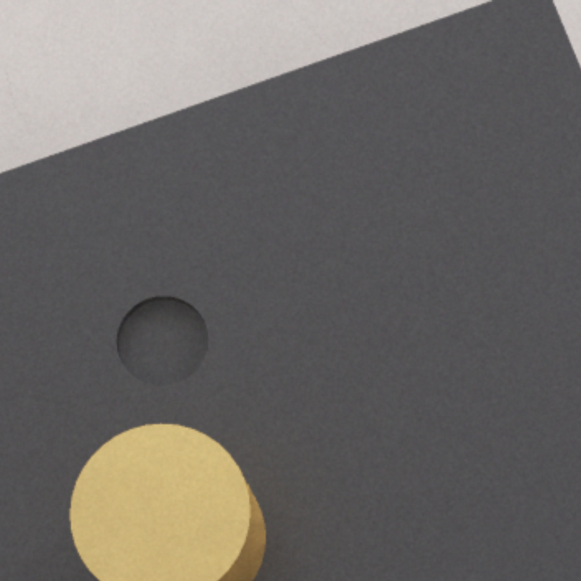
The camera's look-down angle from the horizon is 76°.
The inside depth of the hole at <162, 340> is 0.003 meters.
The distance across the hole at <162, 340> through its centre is 0.018 meters.
